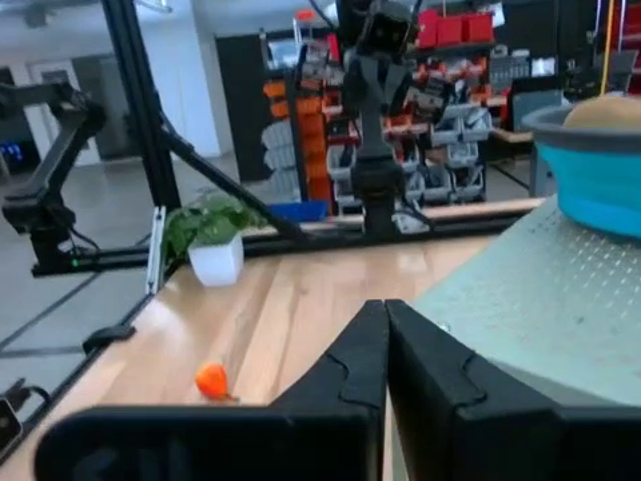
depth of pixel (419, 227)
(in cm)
roughly 75.2 centimeters
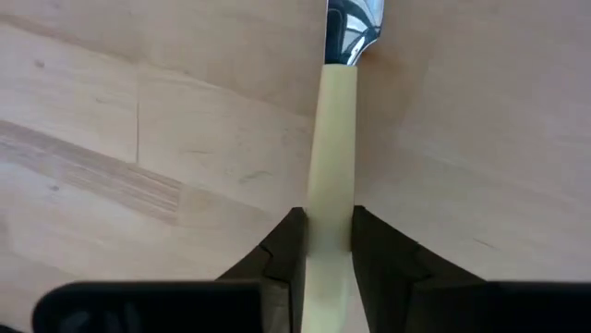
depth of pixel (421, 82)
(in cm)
roughly 9.5 centimeters
